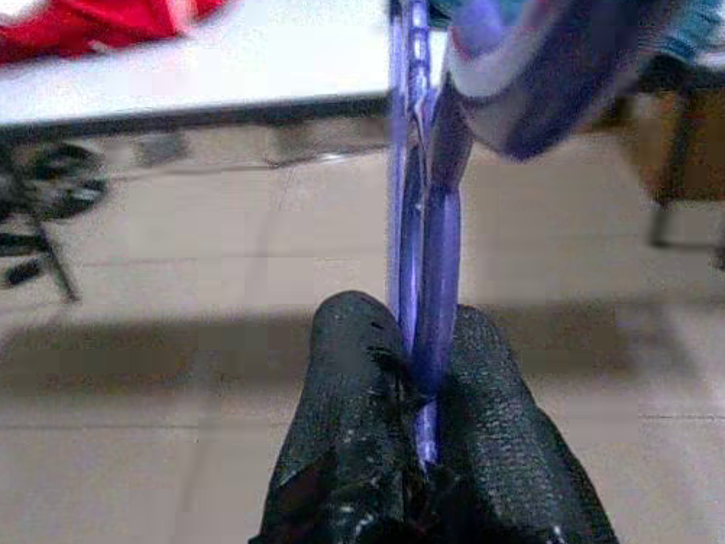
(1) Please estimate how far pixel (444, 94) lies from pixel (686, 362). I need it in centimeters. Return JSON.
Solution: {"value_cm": 117.0}
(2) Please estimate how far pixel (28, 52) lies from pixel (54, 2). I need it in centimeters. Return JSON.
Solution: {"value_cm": 5.8}
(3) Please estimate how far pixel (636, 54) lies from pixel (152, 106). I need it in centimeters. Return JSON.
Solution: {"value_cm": 47.4}
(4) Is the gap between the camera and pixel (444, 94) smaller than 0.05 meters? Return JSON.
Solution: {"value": false}
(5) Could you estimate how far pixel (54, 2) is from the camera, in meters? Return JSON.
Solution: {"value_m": 0.595}
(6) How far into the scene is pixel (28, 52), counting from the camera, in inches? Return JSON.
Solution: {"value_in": 23.6}
